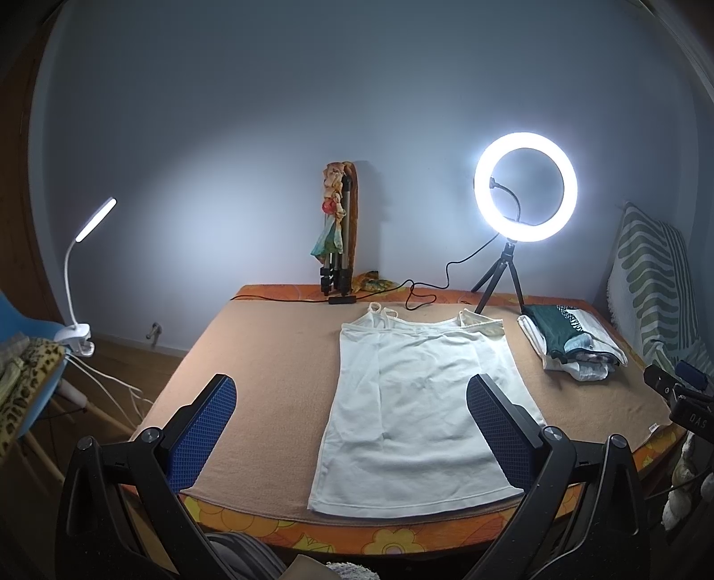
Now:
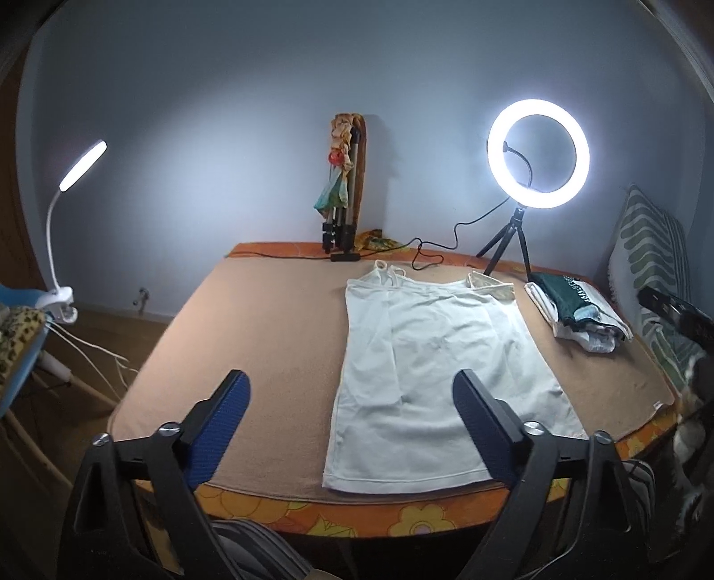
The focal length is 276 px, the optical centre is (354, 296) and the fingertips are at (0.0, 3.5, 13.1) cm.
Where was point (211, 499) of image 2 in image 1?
[213, 516]
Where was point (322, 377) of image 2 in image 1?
[313, 415]
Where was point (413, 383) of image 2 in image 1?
[395, 421]
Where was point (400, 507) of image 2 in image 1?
[374, 530]
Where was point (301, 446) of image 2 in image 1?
[292, 474]
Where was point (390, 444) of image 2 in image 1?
[369, 475]
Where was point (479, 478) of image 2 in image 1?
[450, 507]
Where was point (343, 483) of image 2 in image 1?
[325, 507]
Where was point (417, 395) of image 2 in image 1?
[398, 432]
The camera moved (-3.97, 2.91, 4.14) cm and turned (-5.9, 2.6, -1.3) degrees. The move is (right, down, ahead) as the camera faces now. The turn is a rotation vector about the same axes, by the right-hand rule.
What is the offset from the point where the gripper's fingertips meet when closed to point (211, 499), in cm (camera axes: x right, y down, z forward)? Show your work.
Same point in image 1: (213, 516)
Lens distortion: too large to triangulate
Depth: about 19.5 cm
Right of the camera: about -14.6 cm
Down from the camera: about 20.7 cm
Offset = (right, down, depth) - fingertips = (-14.6, 20.7, 19.5) - (0.0, 3.5, 13.1) = (-14.6, 17.2, 6.4) cm
Is that point where the fingertips would close? no
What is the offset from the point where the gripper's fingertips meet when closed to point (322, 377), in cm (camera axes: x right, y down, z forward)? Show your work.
Same point in image 1: (313, 415)
Lens distortion: too large to triangulate
Depth: about 35.5 cm
Right of the camera: about -4.2 cm
Down from the camera: about 10.8 cm
Offset = (right, down, depth) - fingertips = (-4.2, 10.8, 35.5) - (0.0, 3.5, 13.1) = (-4.2, 7.3, 22.4) cm
Is that point where the fingertips would close? no
